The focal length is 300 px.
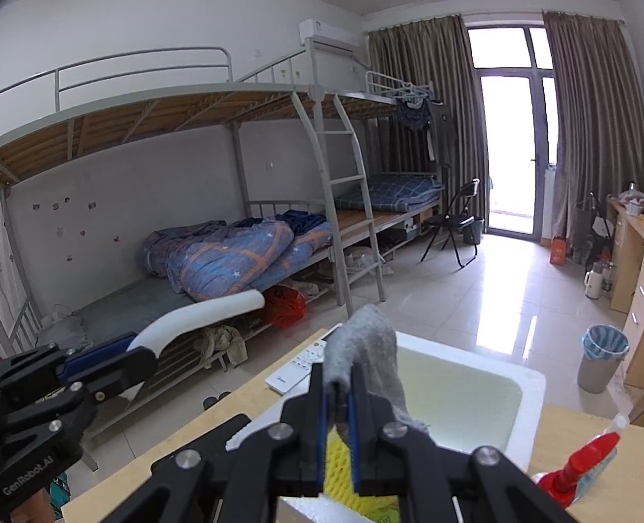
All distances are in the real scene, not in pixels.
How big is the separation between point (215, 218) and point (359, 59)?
2.76 metres

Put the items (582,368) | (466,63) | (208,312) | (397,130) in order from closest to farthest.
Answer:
(208,312) → (582,368) → (466,63) → (397,130)

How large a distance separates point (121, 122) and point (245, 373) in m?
1.56

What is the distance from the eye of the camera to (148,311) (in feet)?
4.49

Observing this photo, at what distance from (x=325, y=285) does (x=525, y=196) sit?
2568 mm

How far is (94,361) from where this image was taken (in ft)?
0.41

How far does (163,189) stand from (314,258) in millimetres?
1275

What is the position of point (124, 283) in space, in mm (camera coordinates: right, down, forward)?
(-1441, 118, 1862)

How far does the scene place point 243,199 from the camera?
8.383 feet

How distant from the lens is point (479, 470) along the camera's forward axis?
5.4 cm

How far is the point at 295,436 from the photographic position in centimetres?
7.2

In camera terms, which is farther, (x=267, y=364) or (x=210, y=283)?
(x=267, y=364)

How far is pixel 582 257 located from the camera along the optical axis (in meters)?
2.15

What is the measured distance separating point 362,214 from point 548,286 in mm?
1720

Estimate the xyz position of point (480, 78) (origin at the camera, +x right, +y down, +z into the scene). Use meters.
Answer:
(1.782, -2.205, 2.704)

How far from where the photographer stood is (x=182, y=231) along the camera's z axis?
2039 millimetres

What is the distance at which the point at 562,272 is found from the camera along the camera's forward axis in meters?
2.12

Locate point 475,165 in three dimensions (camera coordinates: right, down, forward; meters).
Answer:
(1.734, -1.152, 3.047)

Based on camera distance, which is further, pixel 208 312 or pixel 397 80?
pixel 397 80

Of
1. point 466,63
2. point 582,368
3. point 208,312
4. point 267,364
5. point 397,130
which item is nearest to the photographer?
point 208,312

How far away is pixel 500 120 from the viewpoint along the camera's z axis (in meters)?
2.76

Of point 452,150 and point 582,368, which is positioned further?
point 452,150

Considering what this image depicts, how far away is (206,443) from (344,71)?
386.7 cm
